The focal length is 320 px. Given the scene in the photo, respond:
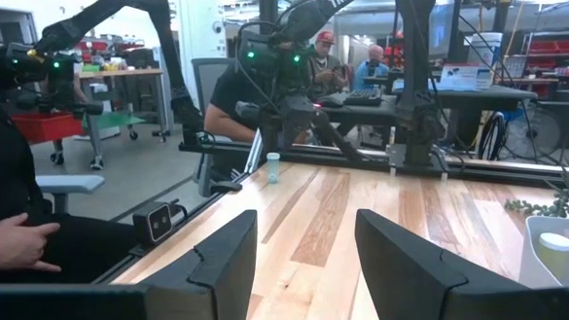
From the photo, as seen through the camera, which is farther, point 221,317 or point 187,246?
point 187,246

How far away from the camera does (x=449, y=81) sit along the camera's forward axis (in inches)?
46.72

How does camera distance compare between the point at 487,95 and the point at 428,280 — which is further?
the point at 487,95

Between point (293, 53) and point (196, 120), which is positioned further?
point (196, 120)

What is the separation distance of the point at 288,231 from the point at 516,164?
1.947 ft

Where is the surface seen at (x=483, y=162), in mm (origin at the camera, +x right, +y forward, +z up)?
(455, 729, -7)

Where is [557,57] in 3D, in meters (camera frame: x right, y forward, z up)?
(3.235, 3.827, 1.208)

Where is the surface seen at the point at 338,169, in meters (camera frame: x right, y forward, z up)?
(0.126, 0.743, -0.023)

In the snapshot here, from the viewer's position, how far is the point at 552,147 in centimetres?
312.6

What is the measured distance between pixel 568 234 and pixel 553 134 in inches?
141.58

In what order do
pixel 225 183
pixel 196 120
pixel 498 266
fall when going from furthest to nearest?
pixel 196 120 > pixel 225 183 > pixel 498 266

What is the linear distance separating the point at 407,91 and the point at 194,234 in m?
0.51

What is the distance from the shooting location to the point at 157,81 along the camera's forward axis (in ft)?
11.52

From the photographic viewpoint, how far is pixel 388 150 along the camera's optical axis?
747 millimetres

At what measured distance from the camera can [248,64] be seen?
1.856ft

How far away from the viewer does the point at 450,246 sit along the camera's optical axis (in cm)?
44.1

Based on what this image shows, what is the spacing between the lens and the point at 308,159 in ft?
2.58

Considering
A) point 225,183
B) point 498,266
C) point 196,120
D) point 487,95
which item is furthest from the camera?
point 487,95

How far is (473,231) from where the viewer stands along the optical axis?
0.48 meters

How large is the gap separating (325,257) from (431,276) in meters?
0.36

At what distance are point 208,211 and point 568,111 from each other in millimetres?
3766

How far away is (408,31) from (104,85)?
3.52m

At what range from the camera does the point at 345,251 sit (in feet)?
1.39
